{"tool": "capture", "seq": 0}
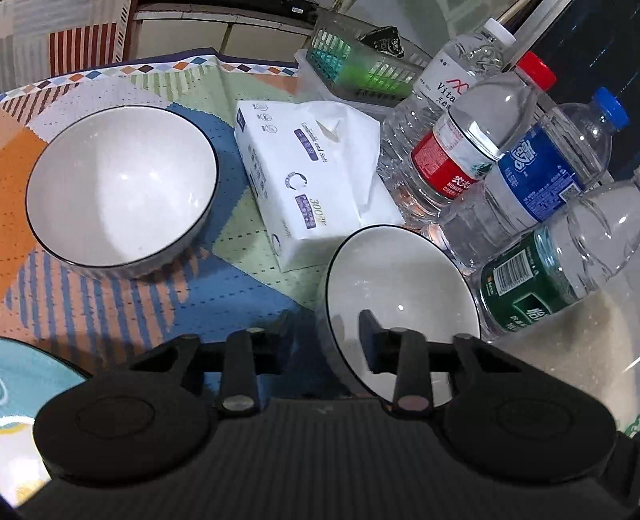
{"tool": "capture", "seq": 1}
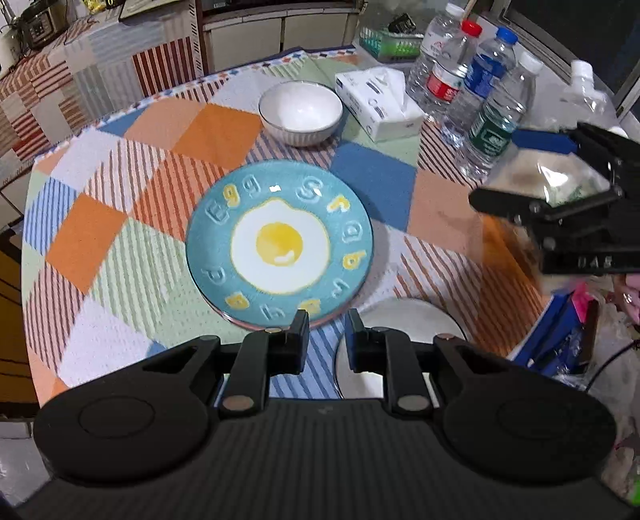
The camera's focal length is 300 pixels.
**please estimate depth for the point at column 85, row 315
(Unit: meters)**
0.284m

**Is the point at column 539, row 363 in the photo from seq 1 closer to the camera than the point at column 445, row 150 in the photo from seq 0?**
nope

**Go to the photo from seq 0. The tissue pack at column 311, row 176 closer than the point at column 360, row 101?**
yep

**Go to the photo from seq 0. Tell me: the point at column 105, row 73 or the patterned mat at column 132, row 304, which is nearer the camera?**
the patterned mat at column 132, row 304

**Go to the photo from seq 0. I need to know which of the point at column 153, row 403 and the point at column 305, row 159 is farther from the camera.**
the point at column 305, row 159

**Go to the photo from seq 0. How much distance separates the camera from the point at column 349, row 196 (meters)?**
0.196m

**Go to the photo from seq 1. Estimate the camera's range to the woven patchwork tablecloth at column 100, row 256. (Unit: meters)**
0.318m

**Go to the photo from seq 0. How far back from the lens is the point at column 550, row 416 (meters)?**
0.045m

